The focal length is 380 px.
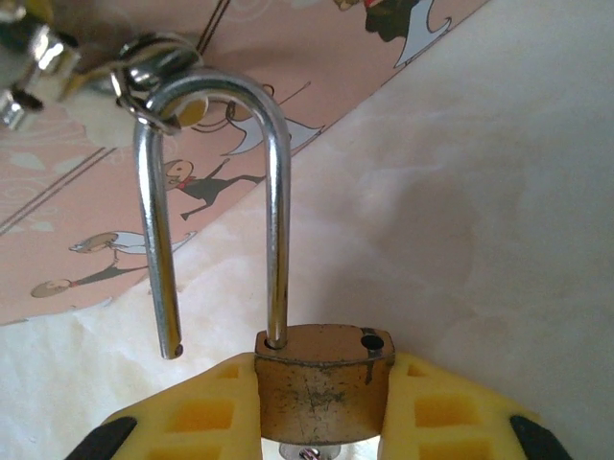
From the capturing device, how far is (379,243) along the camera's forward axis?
0.10m

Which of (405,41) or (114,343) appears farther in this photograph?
(114,343)

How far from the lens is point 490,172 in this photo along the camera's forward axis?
83 millimetres

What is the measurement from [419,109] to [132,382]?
14.1 centimetres

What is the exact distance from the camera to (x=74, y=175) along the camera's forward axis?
0.256 ft

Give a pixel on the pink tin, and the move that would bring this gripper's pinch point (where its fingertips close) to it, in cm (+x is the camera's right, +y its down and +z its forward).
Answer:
[86, 201], offset (-5.2, -4.3, -0.6)

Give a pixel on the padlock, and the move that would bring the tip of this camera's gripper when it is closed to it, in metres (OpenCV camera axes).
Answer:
(323, 383), offset (0.003, -0.005, -0.017)

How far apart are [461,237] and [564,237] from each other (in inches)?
0.78

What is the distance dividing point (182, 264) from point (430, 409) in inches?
3.70

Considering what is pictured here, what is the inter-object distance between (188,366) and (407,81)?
0.370ft

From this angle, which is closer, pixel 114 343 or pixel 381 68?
pixel 381 68

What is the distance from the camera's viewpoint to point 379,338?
0.09 meters

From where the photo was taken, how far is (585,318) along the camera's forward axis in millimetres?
75

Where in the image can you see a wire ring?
(144, 72)

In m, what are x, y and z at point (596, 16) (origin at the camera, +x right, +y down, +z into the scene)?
(0.057, -0.043, 0.074)

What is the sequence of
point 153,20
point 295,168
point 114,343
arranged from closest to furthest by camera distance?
point 153,20 → point 295,168 → point 114,343

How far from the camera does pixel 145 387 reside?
5.59 inches

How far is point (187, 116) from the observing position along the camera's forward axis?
72 mm

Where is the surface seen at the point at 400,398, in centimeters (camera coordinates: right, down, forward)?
(1.7, 3.1, 7.0)

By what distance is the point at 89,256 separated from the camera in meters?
0.11
